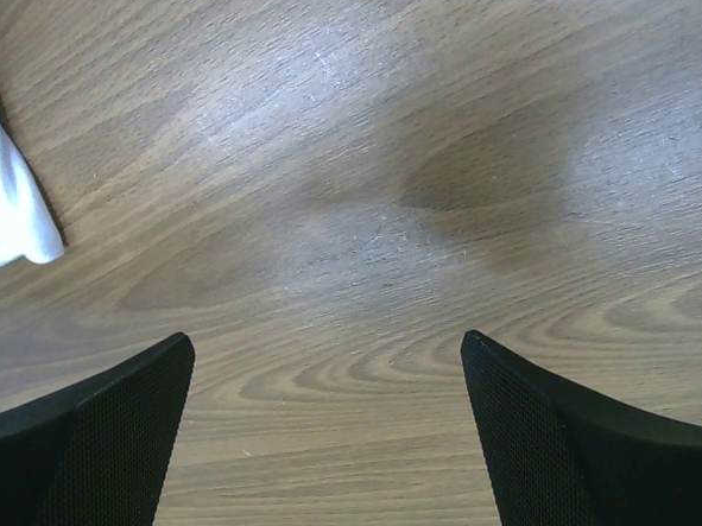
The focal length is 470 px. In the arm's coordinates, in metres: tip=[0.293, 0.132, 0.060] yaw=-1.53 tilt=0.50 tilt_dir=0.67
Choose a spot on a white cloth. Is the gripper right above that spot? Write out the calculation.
White cloth: pixel (5, 222)
Going straight down, the gripper lands at: (363, 278)
Error right in the picture ≈ -0.161 m
Error up in the picture ≈ 0.016 m
Picture right, in the arm's axes = (cos(yaw), sin(yaw)) = (cos(-1.53), sin(-1.53)) = (0.041, -0.999)
Picture up, in the arm's axes = (-sin(yaw), cos(yaw)) = (0.999, 0.041)
Move = error right · picture right + error up · picture up = -0.161 · (0.041, -0.999) + 0.016 · (0.999, 0.041) = (0.009, 0.161) m
Goal = tip + move = (0.293, 0.132) + (0.009, 0.161) = (0.302, 0.293) m
Length of the move = √(0.009² + 0.161²) = 0.161 m
Lined up (within 0.02 m)? 0.161 ≥ 0.02, so no
